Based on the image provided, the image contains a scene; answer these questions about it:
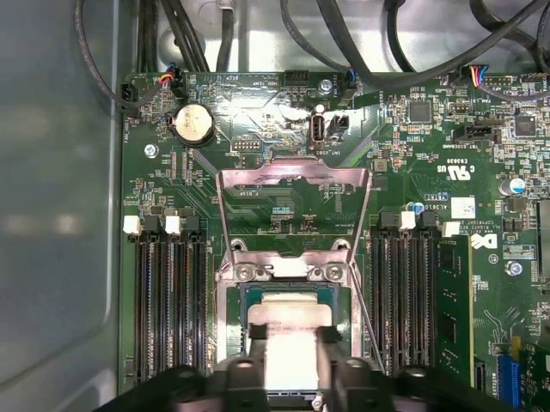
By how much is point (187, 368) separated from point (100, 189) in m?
0.105

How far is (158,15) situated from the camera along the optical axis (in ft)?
0.673

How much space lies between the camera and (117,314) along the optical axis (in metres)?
0.180

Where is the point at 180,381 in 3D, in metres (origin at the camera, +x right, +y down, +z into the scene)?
(-0.027, 0.050, 0.098)

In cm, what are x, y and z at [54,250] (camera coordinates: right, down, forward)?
(-8.7, 1.6, 13.3)

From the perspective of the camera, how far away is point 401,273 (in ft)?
0.591

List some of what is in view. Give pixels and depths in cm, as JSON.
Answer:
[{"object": "metal-framed dark socket", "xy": [251, 273], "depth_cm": 17.6}, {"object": "cpu", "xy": [291, 312], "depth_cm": 17.4}]

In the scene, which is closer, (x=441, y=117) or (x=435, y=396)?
(x=435, y=396)

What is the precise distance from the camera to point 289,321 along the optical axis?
173 millimetres

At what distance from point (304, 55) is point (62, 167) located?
14.4 centimetres

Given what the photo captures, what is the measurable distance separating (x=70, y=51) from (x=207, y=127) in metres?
0.068

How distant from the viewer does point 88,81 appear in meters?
0.157

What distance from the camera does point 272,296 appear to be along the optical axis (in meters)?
0.175

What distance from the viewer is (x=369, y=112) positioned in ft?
0.614

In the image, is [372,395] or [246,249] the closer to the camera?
[372,395]

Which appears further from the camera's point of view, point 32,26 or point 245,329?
point 245,329

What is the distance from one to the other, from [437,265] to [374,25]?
0.145 m

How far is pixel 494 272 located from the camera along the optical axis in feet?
0.600
